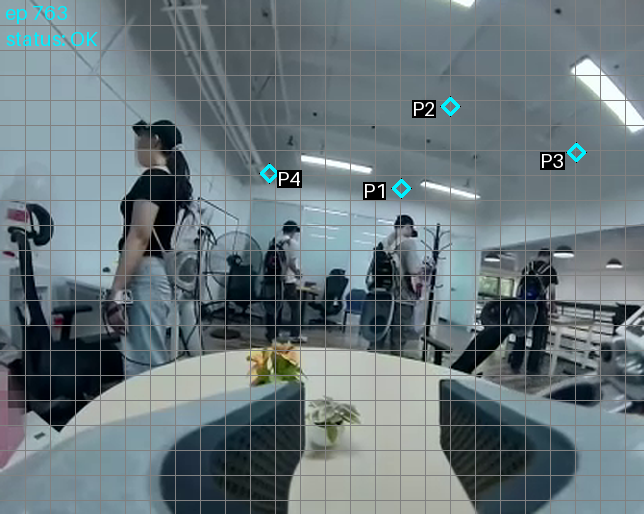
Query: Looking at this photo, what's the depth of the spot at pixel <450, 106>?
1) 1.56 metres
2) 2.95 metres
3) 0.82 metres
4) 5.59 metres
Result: 2) 2.95 metres
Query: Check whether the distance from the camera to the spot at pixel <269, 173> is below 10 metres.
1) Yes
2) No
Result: 1) Yes
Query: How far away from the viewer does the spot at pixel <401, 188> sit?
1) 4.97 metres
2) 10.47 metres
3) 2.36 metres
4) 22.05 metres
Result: 1) 4.97 metres
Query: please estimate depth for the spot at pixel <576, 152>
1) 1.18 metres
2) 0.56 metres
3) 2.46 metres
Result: 3) 2.46 metres
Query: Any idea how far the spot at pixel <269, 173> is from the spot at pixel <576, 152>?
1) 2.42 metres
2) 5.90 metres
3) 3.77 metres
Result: 2) 5.90 metres
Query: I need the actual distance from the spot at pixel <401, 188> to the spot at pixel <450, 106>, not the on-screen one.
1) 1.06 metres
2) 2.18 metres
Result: 2) 2.18 metres
